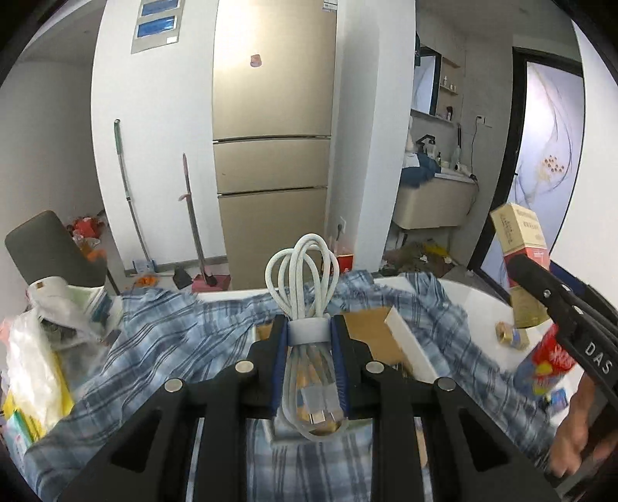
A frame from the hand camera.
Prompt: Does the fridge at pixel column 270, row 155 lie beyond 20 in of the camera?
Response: yes

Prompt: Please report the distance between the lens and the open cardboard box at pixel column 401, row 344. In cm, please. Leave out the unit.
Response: 36.2

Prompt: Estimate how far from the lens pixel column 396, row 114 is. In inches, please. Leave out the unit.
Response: 41.2

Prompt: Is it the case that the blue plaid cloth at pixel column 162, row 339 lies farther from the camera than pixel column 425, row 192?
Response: no

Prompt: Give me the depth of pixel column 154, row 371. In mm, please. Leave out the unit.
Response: 274

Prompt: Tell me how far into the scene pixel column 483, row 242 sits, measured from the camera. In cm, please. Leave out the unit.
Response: 167.3

